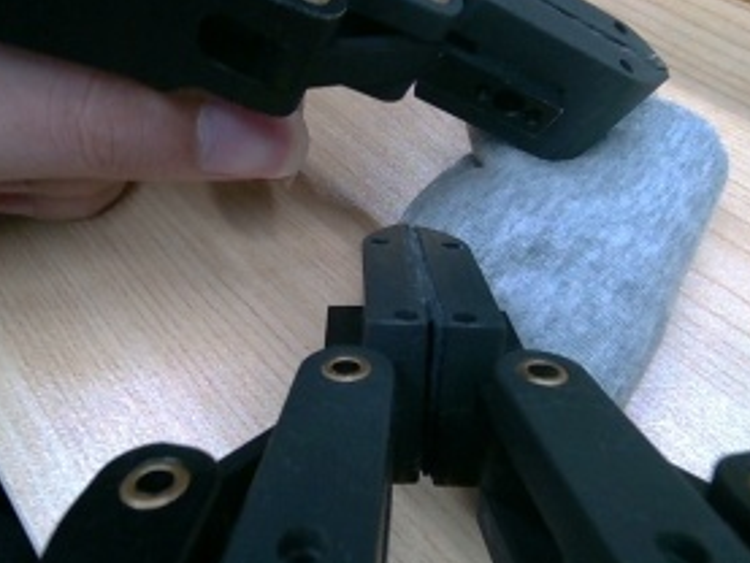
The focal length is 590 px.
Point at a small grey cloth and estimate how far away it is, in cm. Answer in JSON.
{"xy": [580, 228], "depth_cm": 10.2}
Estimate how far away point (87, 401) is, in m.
0.126
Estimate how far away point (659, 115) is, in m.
0.114
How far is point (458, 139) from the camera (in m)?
0.152
